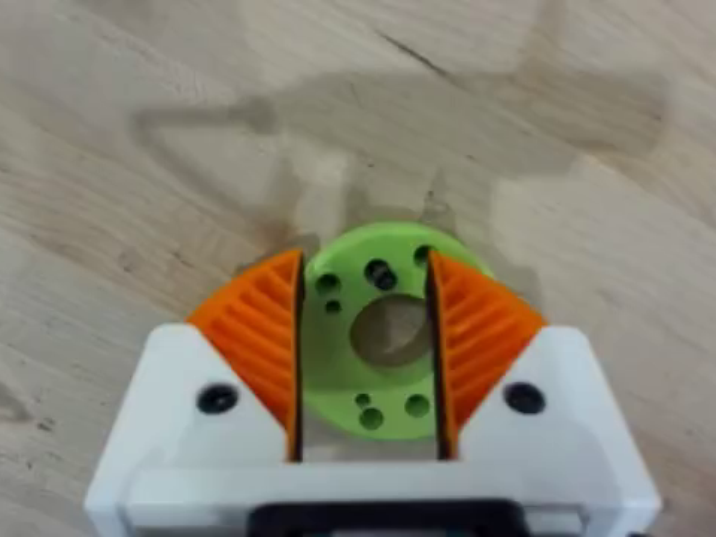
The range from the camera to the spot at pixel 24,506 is 25 centimeters.
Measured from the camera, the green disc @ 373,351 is 24 centimeters away.
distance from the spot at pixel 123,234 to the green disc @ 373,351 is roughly 11 centimeters
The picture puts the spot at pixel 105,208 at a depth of 22 centimeters.
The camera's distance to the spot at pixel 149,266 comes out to 23 centimeters.
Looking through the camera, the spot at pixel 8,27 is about 21 centimeters away.
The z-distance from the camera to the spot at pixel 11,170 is 22 centimeters.
